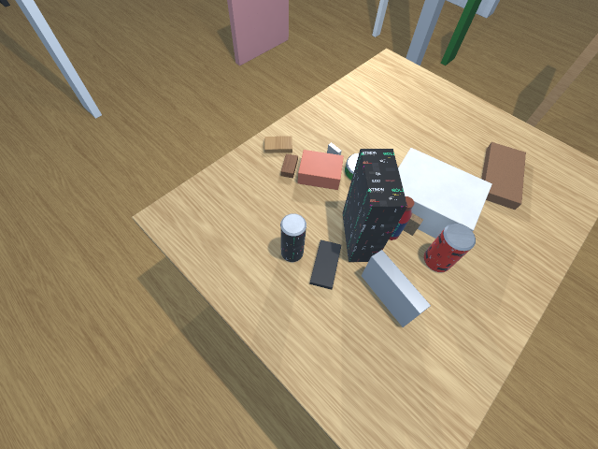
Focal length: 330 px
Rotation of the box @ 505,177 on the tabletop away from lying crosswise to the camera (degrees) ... 67
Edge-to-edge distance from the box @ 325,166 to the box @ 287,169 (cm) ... 1.3
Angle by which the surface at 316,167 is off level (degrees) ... 0
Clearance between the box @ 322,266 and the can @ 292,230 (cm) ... 3.1
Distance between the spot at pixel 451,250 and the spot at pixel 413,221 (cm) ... 12.4
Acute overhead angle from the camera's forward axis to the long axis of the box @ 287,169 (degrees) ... 7
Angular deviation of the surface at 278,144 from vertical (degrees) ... 88
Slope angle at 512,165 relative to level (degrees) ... 0
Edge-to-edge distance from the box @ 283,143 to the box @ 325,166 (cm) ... 4.1
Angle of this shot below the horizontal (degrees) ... 59
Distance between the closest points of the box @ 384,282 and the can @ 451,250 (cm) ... 11.7
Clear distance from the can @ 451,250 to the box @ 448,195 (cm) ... 2.2
